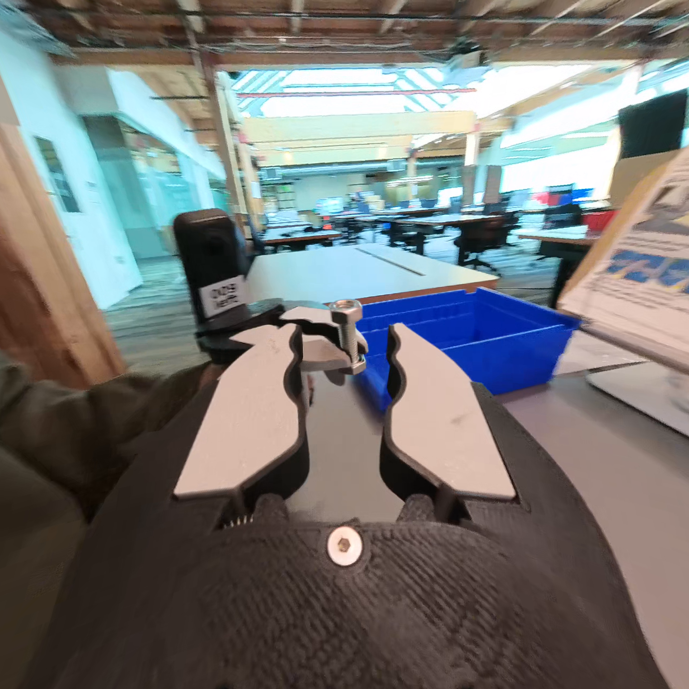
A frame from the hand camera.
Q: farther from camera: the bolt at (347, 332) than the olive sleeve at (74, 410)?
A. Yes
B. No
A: B
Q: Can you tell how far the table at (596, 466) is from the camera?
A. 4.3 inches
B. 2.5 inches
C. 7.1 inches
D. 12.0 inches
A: D
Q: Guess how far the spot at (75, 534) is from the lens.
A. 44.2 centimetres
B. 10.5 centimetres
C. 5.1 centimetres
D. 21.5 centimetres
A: D
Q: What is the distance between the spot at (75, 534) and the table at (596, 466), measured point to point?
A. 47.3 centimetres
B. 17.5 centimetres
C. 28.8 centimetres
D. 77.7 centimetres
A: A
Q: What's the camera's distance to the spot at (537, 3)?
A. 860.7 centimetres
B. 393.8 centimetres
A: B
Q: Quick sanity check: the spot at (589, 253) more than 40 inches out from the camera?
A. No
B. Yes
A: A
